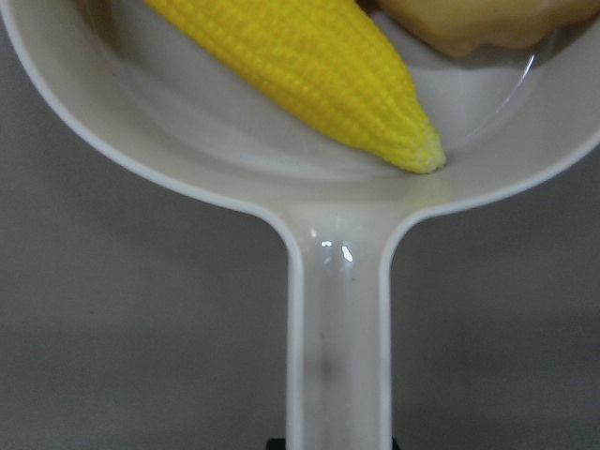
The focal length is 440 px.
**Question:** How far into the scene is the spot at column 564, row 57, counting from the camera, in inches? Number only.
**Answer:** 6.9

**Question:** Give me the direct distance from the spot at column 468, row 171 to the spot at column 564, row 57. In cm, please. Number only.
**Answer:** 6.5

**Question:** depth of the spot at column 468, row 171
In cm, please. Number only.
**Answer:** 16.7

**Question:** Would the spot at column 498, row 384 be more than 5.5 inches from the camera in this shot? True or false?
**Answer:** true

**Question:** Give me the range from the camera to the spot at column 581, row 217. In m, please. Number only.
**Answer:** 0.217

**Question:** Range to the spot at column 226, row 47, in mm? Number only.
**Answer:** 161

